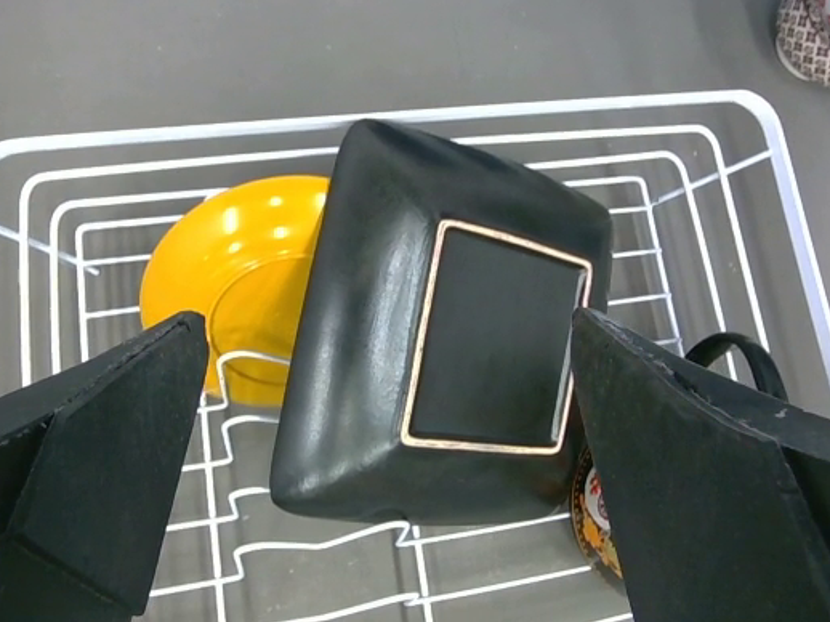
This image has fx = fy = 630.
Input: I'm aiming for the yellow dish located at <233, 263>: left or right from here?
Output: Going by the photo, left.
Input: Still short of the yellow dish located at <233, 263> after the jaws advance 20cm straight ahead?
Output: nope
